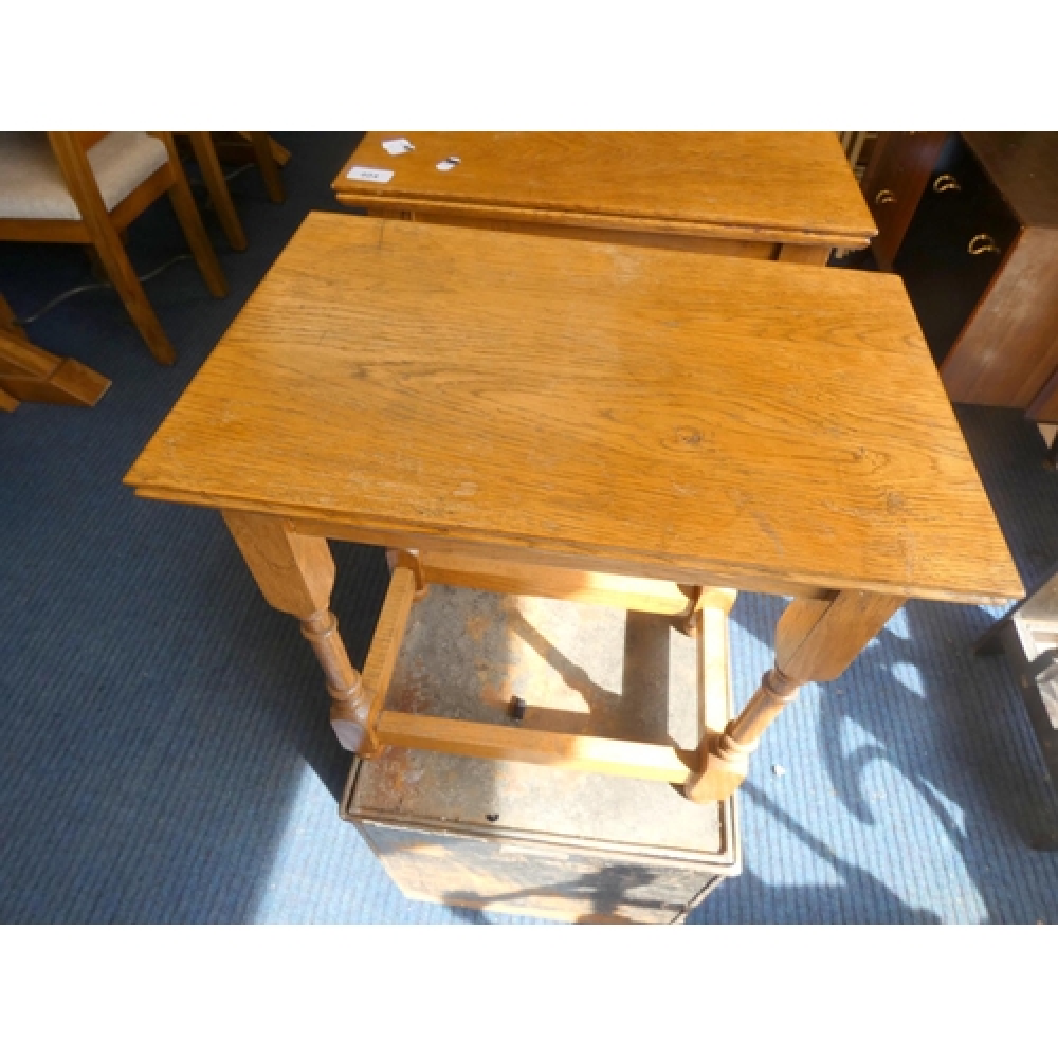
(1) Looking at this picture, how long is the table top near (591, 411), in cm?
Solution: roughly 63.6 cm
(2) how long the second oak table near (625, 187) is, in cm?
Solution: roughly 63.8 cm
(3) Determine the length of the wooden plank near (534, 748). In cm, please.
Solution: roughly 32.7 cm
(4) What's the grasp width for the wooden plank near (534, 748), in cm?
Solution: roughly 3.3 cm
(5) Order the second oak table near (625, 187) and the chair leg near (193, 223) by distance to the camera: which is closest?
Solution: the second oak table
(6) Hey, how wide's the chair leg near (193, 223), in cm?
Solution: roughly 3.5 cm
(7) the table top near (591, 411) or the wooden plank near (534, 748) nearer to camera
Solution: the table top
